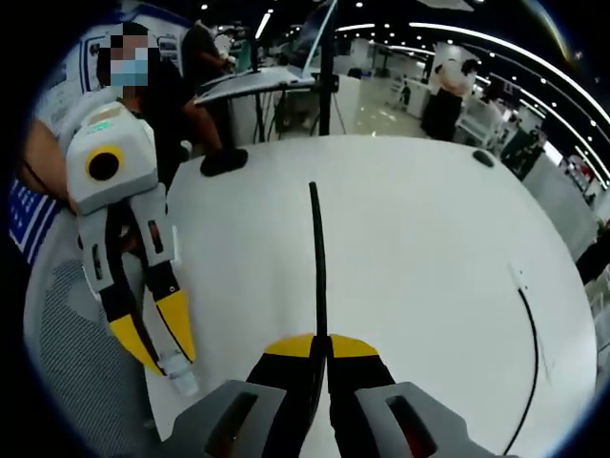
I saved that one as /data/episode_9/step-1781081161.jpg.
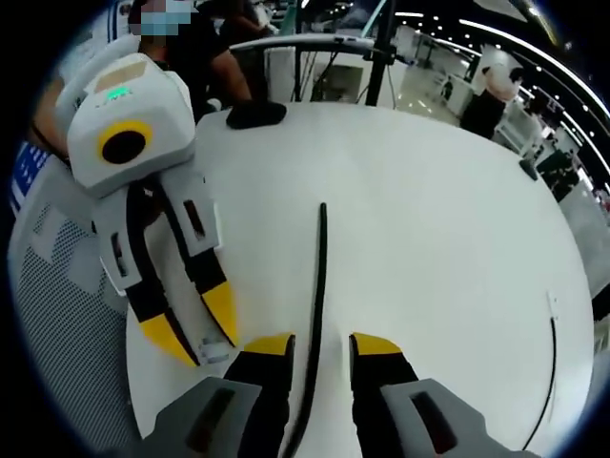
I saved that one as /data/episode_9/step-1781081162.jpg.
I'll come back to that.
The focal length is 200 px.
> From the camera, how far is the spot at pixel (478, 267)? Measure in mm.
177 millimetres.
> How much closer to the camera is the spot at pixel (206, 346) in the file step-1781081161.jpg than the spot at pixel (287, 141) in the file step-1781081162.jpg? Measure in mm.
95 millimetres.
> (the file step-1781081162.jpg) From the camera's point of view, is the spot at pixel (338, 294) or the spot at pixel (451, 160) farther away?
The spot at pixel (451, 160).
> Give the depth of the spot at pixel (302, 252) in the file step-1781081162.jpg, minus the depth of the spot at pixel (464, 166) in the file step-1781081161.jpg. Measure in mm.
-279 millimetres.
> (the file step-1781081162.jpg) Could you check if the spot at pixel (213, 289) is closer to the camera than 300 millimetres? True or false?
True.
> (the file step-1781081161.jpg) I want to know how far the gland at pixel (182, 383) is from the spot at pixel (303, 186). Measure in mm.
309 millimetres.
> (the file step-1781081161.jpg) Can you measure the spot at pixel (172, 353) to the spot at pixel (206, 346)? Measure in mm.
93 millimetres.
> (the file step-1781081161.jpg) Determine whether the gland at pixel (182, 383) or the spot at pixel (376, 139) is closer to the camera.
The gland at pixel (182, 383).
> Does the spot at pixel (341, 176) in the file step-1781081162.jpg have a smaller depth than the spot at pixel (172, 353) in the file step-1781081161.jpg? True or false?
False.
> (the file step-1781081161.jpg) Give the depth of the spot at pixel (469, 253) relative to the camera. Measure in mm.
257 millimetres.
